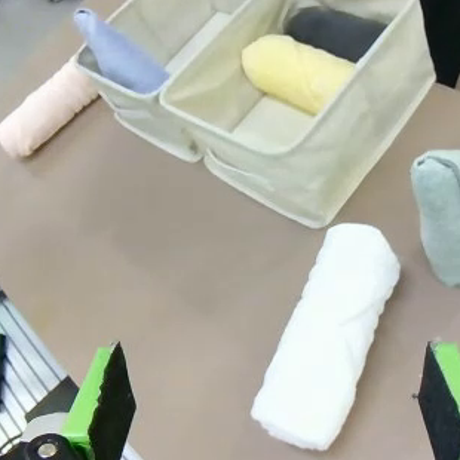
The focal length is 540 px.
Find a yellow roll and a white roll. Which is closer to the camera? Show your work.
Yellow roll: at (285, 69), depth ≈ 68.1 cm
White roll: at (304, 398), depth ≈ 46.3 cm
Comparison: 46.3 < 68.1
Closer to the camera: white roll
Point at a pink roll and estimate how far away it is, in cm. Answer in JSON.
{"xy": [58, 101], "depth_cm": 87.1}
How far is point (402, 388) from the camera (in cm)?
50.7
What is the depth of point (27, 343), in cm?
88.9
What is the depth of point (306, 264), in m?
0.61
